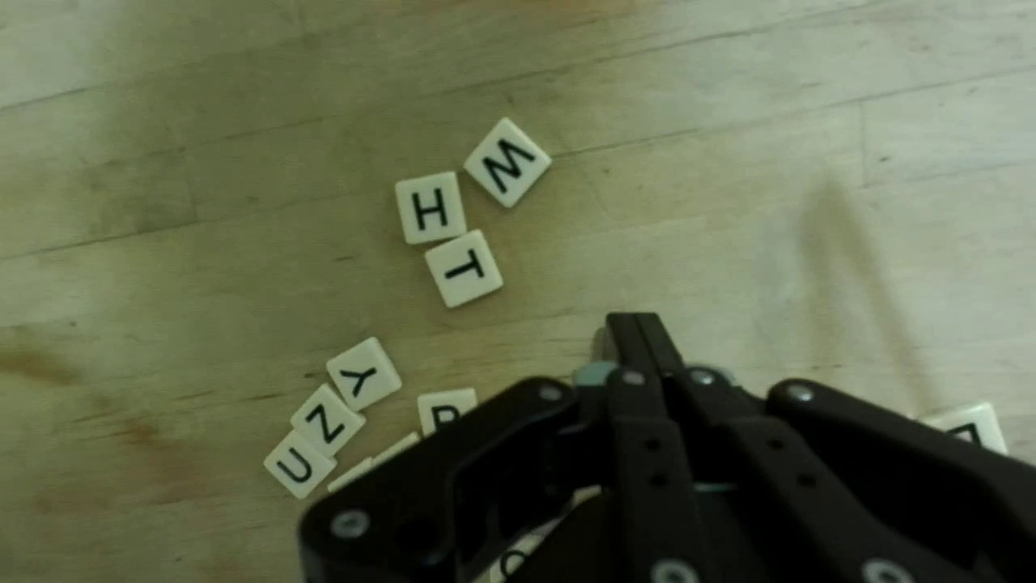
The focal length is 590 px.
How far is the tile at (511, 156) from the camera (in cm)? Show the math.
Real size: about 1.9 cm
Edges: (484, 188), (528, 138)
Apparent size = sqrt((528 - 484)^2 + (188 - 138)^2) = 67 px
Depth = focal length * real size / apparent size = 590 * 1.9 / 67 = 16.7 cm
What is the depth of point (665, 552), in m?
0.07
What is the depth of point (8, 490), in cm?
22.3
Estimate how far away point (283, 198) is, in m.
0.19
